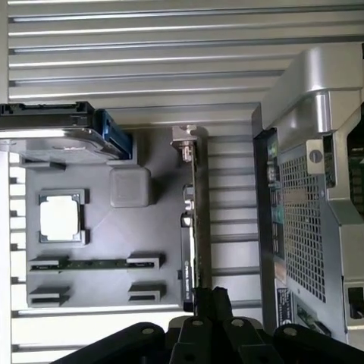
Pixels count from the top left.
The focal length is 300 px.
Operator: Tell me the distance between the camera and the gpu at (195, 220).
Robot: Roughly 10.9in.
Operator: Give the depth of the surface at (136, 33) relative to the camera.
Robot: Depth: 14.7in.
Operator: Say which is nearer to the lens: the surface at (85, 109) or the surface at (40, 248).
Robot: the surface at (85, 109)
